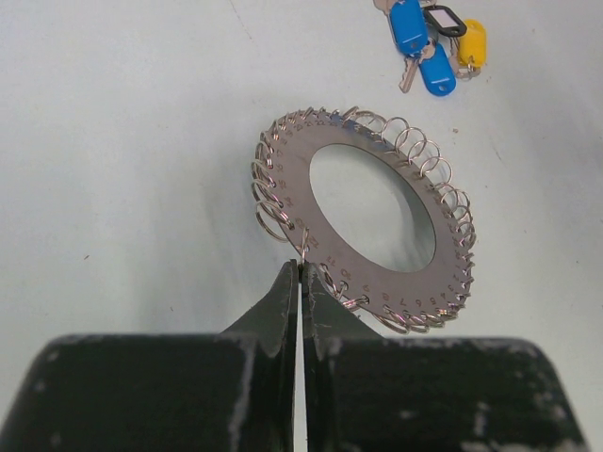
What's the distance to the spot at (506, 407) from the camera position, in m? 0.031 metres
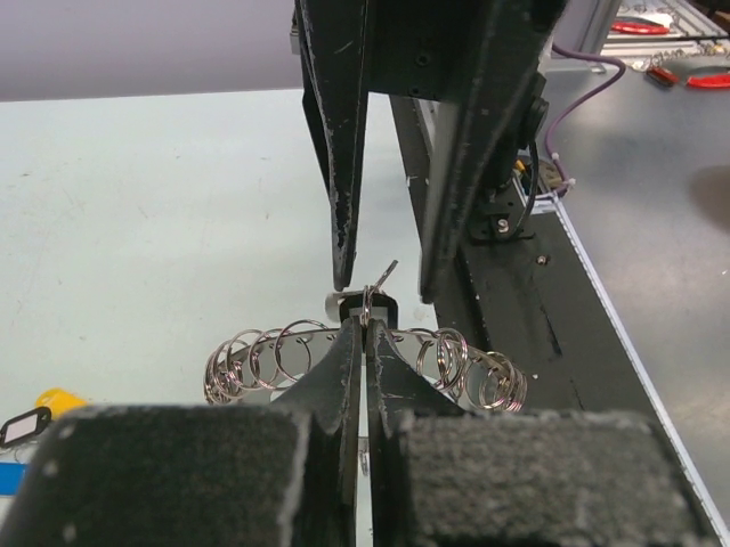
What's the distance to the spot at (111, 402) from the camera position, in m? 0.361 metres
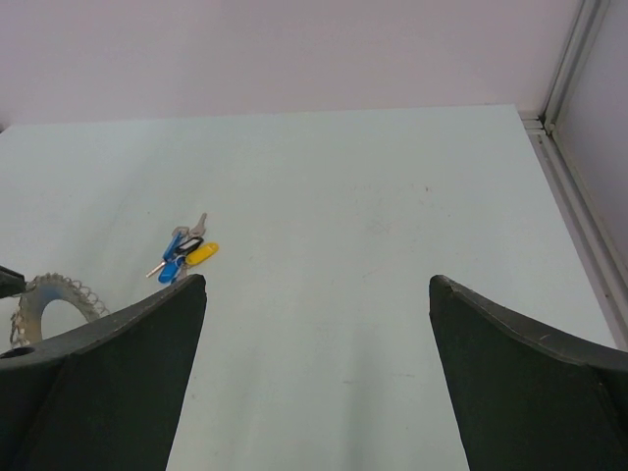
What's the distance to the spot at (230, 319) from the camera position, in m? 0.457 metres
